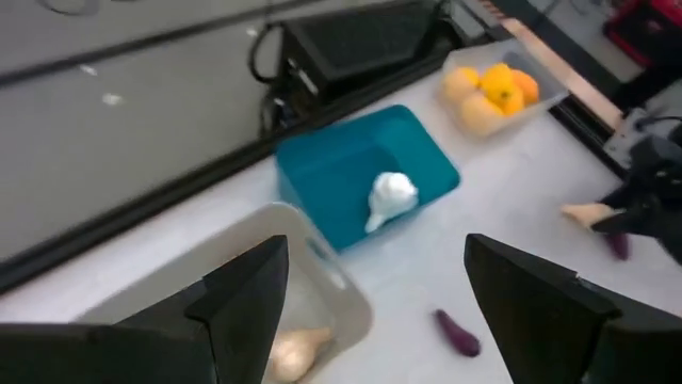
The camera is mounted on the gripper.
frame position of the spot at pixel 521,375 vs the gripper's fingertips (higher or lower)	lower
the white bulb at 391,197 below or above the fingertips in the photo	above
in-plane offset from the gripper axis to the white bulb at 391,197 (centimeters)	right: 4.1 and down: 7.6
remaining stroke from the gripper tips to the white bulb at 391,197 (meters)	0.259
